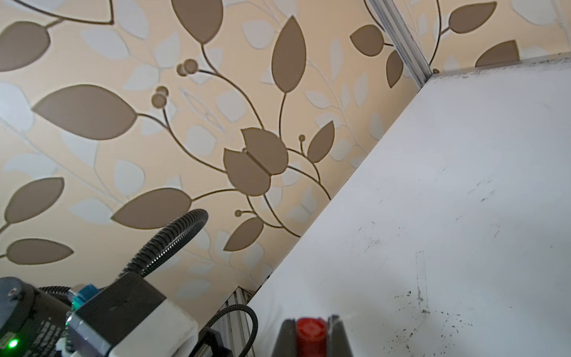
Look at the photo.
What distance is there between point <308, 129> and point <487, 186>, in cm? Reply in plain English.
A string stretched from point <308, 129> to point <487, 186> would measure 40.8 centimeters.

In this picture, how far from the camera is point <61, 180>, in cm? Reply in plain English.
The camera is separated from point <61, 180> by 55.2 centimeters.

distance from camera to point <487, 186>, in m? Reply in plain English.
Looking through the camera, point <487, 186> is about 0.358 meters away.

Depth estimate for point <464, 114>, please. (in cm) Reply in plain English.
Point <464, 114> appears at a camera distance of 48.3 centimeters.

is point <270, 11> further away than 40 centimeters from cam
Yes.

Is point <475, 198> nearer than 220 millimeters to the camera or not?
No.

